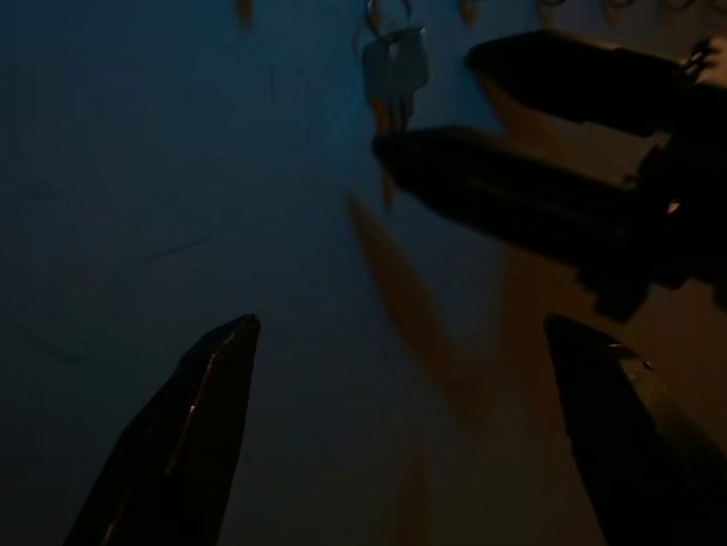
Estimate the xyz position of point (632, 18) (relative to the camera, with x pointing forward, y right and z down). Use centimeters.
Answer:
(22.0, 12.7, -12.0)

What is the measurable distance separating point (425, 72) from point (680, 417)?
146 millimetres

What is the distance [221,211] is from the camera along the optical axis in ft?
0.48

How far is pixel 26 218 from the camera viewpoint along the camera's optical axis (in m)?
0.12

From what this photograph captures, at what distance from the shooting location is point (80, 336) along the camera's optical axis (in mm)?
129

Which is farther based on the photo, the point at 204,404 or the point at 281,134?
the point at 281,134

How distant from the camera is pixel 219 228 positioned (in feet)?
0.48

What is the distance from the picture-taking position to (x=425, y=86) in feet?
0.58

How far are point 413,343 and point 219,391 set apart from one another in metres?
0.11

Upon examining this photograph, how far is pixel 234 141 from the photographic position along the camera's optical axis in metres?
0.15

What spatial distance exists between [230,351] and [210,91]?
0.09 metres

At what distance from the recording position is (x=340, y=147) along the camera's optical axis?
16.5 centimetres

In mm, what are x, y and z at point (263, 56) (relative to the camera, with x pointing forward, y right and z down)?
(151, -32, -69)

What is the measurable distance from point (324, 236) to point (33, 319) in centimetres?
8.8

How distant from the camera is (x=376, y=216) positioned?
0.570 feet

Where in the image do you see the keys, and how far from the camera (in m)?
(395,74), 0.170 m

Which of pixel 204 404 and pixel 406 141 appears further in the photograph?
pixel 406 141

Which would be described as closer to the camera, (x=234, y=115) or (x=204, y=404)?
(x=204, y=404)
